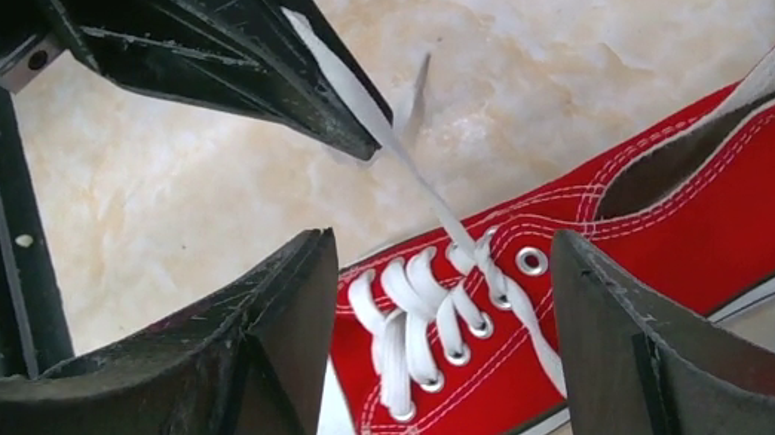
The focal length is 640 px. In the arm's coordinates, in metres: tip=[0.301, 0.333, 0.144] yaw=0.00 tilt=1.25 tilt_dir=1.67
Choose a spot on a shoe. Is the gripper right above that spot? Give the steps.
Shoe: pixel (729, 204)
Going straight down, the gripper lands at: (493, 286)
Offset right in the picture ~ 0.073 m
Offset up in the picture ~ 0.021 m
Picture right, in the arm's axes = (cos(yaw), sin(yaw)) = (cos(0.00), sin(0.00)) = (1.000, 0.000)
Picture up, in the arm's axes = (-sin(yaw), cos(yaw)) = (0.000, 1.000)
Move = offset right * picture right + offset up * picture up = 0.073 * (1.000, 0.000) + 0.021 * (0.000, 1.000) = (0.073, 0.021) m
New position = tip + move = (0.301, 0.333) + (0.073, 0.021) = (0.374, 0.354) m
Length of the move = sqrt(0.073**2 + 0.021**2) = 0.076 m
Lined up (within 0.02 m)? 0.076 >= 0.02, so no
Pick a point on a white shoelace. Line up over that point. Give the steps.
White shoelace: pixel (426, 305)
Going straight down, the gripper lands at: (493, 286)
Offset right in the picture ~ -0.026 m
Offset up in the picture ~ -0.003 m
Picture right, in the arm's axes = (cos(yaw), sin(yaw)) = (cos(0.00), sin(0.00)) = (1.000, 0.000)
Picture up, in the arm's axes = (-sin(yaw), cos(yaw)) = (0.000, 1.000)
Move = offset right * picture right + offset up * picture up = -0.026 * (1.000, 0.000) + (-0.003) * (0.000, 1.000) = (-0.026, -0.003) m
New position = tip + move = (0.301, 0.333) + (-0.026, -0.003) = (0.275, 0.330) m
Length of the move = sqrt((-0.026)**2 + (-0.003)**2) = 0.026 m
Already lined up (within 0.02 m)? 0.026 >= 0.02, so no
